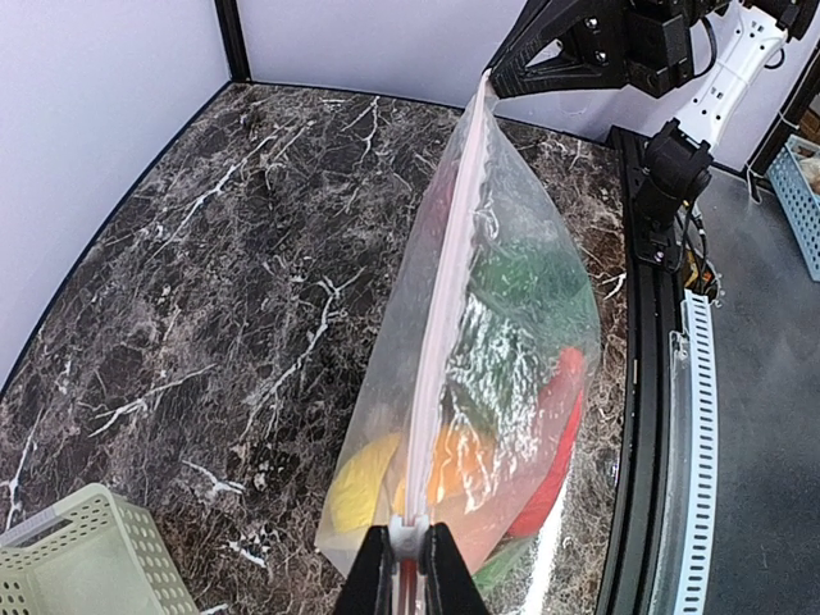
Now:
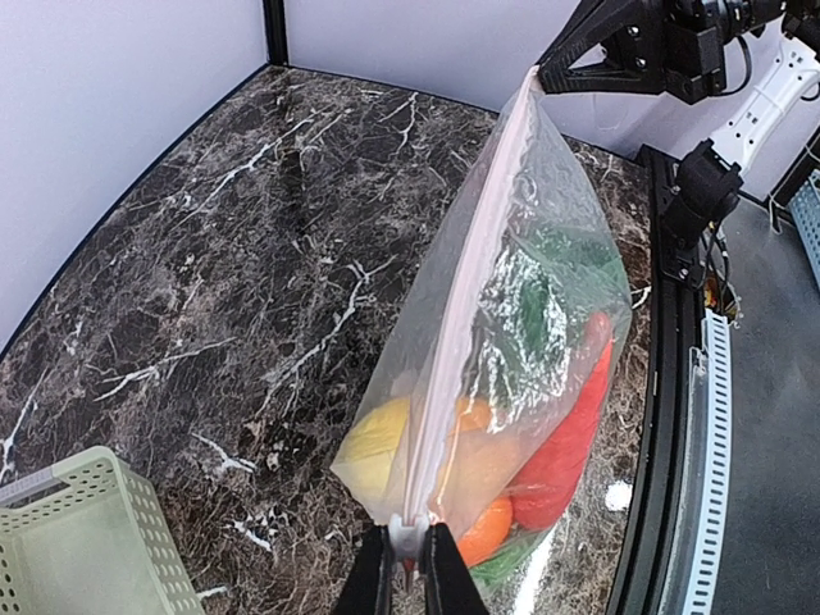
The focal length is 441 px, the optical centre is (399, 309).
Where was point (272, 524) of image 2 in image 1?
[264, 542]
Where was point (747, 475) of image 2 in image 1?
[737, 457]
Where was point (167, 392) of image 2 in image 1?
[155, 423]
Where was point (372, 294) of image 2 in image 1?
[343, 308]
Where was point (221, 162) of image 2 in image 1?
[189, 188]
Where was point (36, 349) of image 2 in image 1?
[30, 391]
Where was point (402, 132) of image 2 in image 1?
[366, 139]
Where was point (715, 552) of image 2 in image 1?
[707, 537]
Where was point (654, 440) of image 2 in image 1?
[636, 430]
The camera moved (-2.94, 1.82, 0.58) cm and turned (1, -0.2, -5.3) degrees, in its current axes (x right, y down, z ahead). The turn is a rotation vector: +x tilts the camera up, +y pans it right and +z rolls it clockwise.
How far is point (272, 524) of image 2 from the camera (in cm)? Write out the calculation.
In image 1: (264, 542)
Lens distortion: too large to triangulate
Depth ≈ 33.2 cm
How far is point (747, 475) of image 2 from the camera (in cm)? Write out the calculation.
In image 1: (737, 457)
Lens distortion: too large to triangulate
Depth ≈ 36.1 cm
